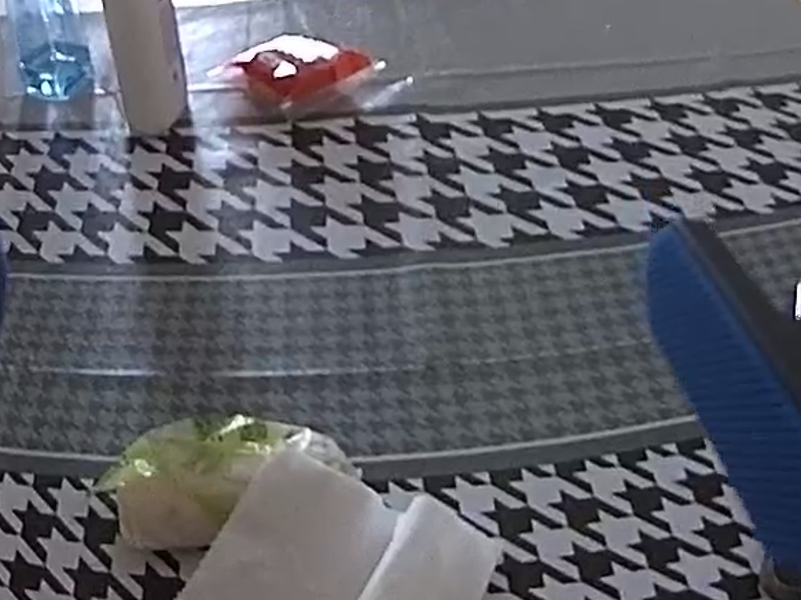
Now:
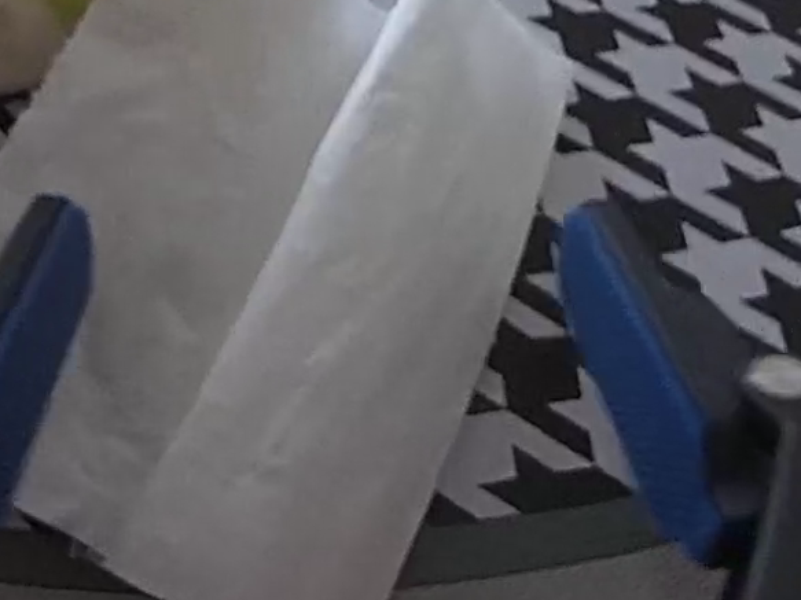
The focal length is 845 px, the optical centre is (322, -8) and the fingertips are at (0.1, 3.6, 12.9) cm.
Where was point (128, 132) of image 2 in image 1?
[253, 584]
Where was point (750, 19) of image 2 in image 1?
[620, 507]
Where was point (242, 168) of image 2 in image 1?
out of view
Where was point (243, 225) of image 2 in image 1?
out of view
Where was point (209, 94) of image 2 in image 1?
[297, 565]
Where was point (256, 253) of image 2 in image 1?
out of view
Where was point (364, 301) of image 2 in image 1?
out of view
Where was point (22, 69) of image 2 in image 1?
[186, 538]
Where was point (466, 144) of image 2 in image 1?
[435, 595]
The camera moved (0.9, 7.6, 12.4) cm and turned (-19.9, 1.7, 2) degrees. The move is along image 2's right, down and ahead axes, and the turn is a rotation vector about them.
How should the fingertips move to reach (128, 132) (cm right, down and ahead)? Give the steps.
Match in image 1: (253, 584)
Lens distortion: large, but it mostly cancels out here
Corrected for the turn = (253, 584) rotated by (19.9, -1.7, -2) degrees = (253, 223)
Disparity in x = 253 - 128 = 125 px
Pixels from centre = 253 - 322 = -69 px
Depth = (focal length · move right - pixels from centre · move ahead) / disparity = (845 · 0.9 - (-69) · 12.4) / 125 = (760.5 - (-855.6)) / 125 = 1616.1 / 125 = 12.9 cm
Right of the camera = (x - centre x) · depth / focal length = (128 - 322) · 12.9 / 845 = -3.0 cm
Down from the camera = (y - centre y) · depth / focal length = (132 - (-8)) · 12.9 / 845 = 2.1 cm
From the fingertips = (right, down, depth) - fingertips = (-3.0, 2.1, 12.9) - (0.1, 3.6, 12.9) = (-3.1, -1.5, 0.0) cm
Would the fingertips close on that exact spot? maybe
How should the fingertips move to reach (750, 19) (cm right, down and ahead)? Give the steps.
Match in image 1: (620, 507)
Lens distortion: too large to triangulate
Estimated depth ≈ 16.1 cm
Right of the camera ≈ 9.0 cm
Down from the camera ≈ 0.6 cm
From the fingertips = (right, down, depth) - fingertips = (9.0, 0.6, 16.1) - (0.1, 3.6, 12.9) = (8.9, -3.0, 3.2) cm
Would the fingertips close on that exact spot? no
